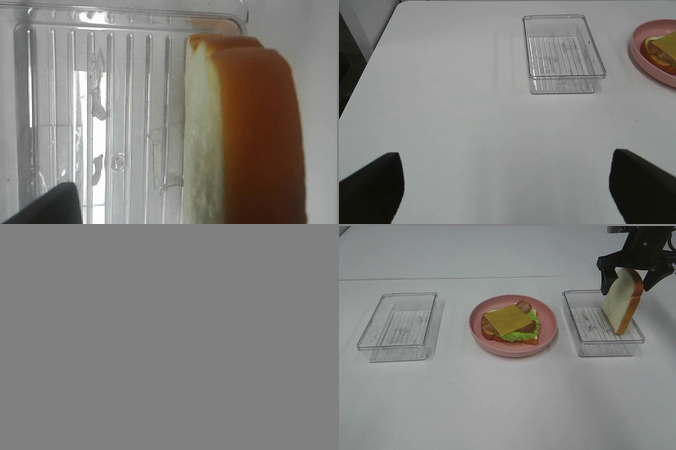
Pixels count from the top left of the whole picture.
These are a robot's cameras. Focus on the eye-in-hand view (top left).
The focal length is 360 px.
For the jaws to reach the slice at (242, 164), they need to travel 0.3 inches right, 1.2 inches up and 1.2 inches back.
